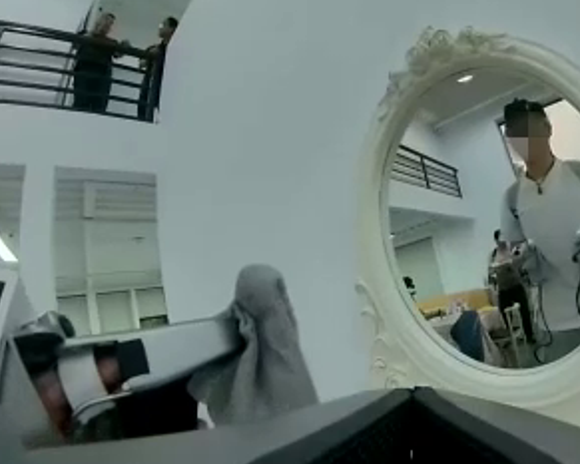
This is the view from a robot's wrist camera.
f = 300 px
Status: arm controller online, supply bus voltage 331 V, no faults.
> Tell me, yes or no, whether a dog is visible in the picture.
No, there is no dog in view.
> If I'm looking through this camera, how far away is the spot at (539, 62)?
approx. 32.2 centimeters
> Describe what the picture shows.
A grey cloth is held up near a white wall with an ornate oval mirror reflecting a person, while two people stand by a railing on an upper level.
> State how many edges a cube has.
12 edges
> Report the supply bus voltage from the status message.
331 V
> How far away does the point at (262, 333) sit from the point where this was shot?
approx. 18.8 centimeters
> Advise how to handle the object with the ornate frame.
Gently, without pressing the glass.
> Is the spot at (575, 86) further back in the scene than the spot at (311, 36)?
no
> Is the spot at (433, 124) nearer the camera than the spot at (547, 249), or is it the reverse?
the spot at (547, 249)
